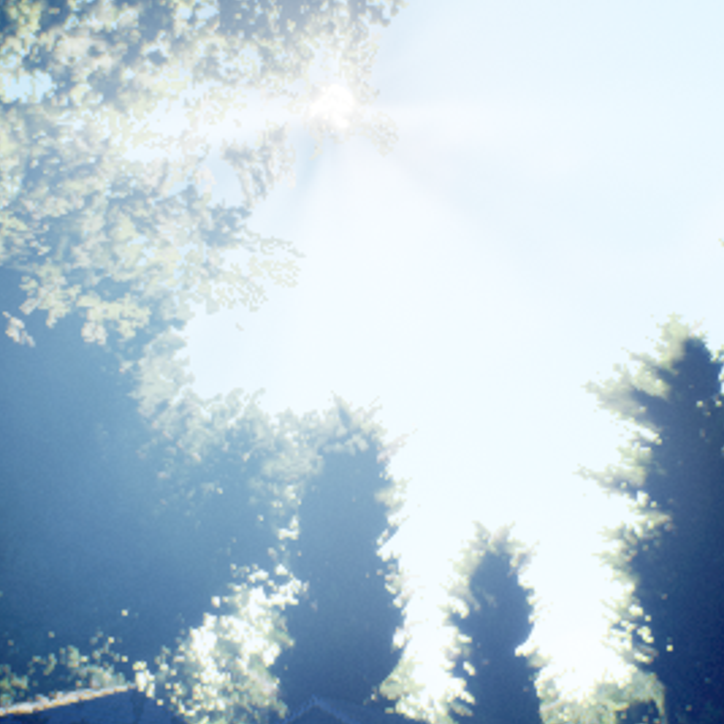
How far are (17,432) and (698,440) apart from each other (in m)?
27.5

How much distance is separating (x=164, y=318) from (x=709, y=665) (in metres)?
26.0

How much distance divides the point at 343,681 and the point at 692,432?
17.8 m

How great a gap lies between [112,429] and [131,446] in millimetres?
5467

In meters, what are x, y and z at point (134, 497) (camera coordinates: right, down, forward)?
(-9.38, 5.38, 35.70)

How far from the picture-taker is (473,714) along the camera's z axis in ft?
135

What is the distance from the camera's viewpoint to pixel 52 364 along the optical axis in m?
31.6

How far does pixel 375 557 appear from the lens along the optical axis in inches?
1450

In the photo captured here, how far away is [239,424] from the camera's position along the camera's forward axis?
3436cm

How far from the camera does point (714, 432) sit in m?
37.9

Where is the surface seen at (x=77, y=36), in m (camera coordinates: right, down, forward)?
(-2.13, -2.43, 6.20)

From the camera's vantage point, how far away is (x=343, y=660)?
35.1 metres

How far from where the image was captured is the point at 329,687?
34.3m

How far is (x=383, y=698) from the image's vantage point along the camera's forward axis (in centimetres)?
3625

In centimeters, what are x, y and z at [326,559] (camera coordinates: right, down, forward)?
(-162, 834, 3814)

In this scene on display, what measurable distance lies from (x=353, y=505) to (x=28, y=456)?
1382 centimetres

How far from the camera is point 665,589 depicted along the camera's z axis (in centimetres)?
3486
